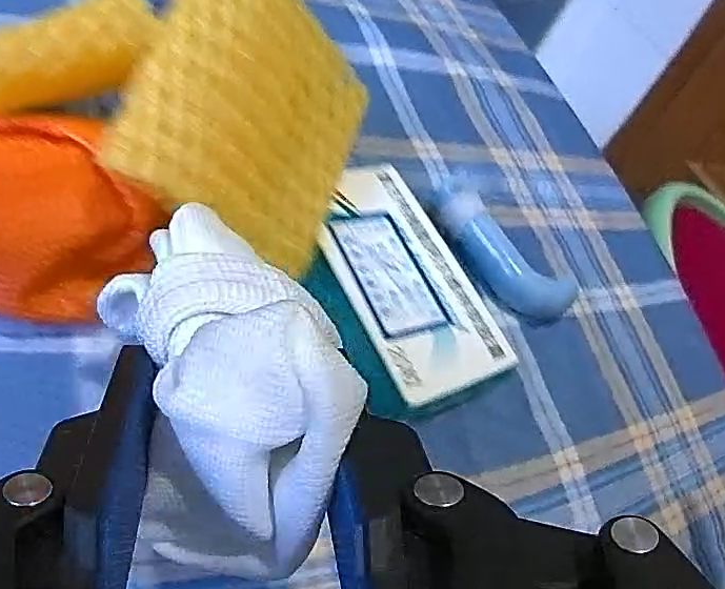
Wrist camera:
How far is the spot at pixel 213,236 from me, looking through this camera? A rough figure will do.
Approx. 12 centimetres.

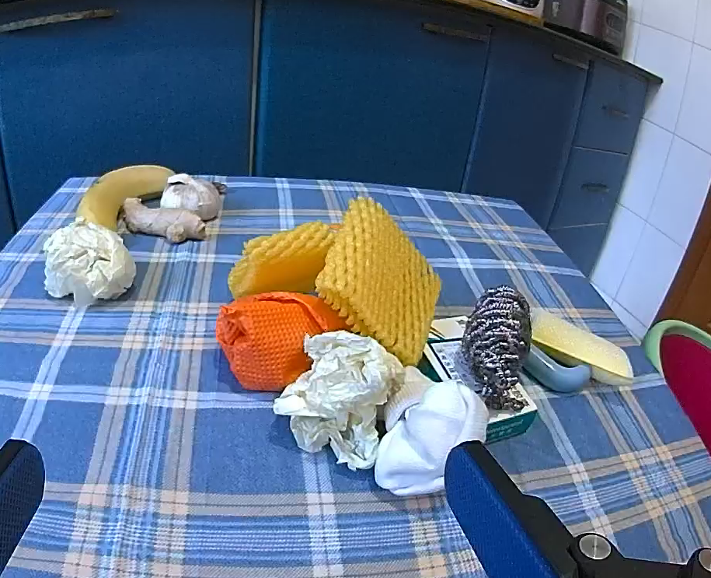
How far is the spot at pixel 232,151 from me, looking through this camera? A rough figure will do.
Approx. 70 centimetres.

